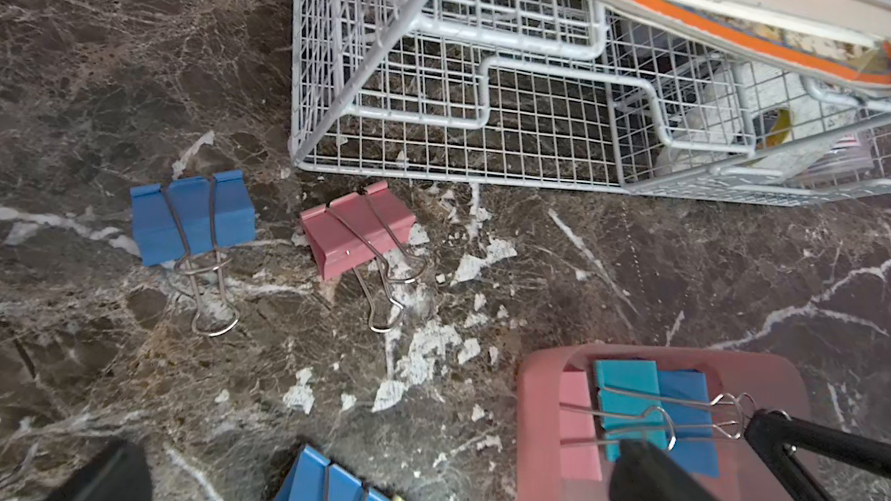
Were the blue clip at <192, 218> dragged directly away from the gripper, would it drift left or right in this view?
Answer:
left
From the camera's spot, on which side of the blue clip at <192, 218> should I tell someone to look for the pink clip at <355, 228>, left or right?
Answer:
right
